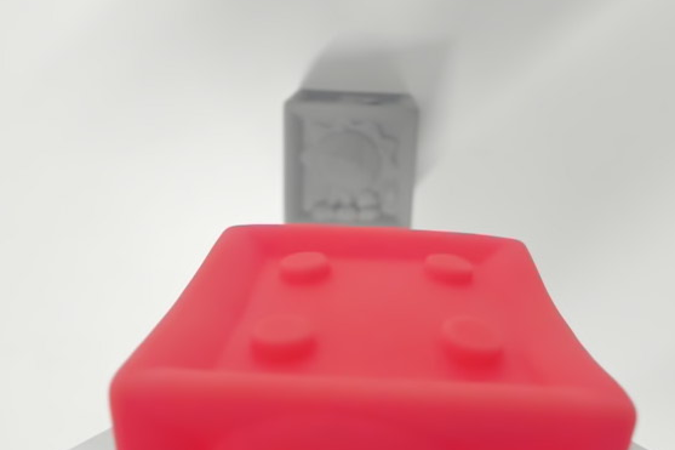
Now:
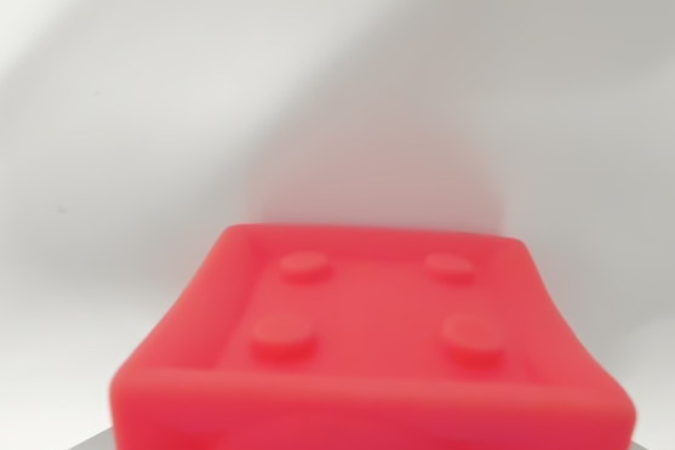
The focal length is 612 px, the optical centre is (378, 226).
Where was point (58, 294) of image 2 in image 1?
[616, 309]
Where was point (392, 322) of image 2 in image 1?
moved
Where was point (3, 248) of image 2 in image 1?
[602, 292]
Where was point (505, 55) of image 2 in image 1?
out of view
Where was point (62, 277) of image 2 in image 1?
[619, 303]
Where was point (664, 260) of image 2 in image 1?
out of view
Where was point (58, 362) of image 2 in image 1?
[609, 333]
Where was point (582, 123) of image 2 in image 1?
out of view
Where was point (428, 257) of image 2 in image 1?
moved
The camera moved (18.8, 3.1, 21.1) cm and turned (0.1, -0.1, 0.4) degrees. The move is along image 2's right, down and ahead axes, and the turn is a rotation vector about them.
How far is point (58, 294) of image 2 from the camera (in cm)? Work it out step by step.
Match in image 1: (616, 309)
Lens distortion: small
Without the rotation = (616, 309) rotated by (-0.1, 0.1, -0.4) degrees = (618, 308)
Disparity in x = 618 − 58 = 560 px
Pixels from centre = 618 − 378 = 240 px
Depth = (focal length × move right − pixels from centre × move ahead) / disparity = (612 × 18.8 − 240 × 21.1) / 560 = (11505.6 − 5064) / 560 = 6441.6 / 560 = 11.5 cm
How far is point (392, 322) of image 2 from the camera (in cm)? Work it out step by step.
Match in image 1: it moved, so can't triangulate
Depth ≈ 8.0 cm
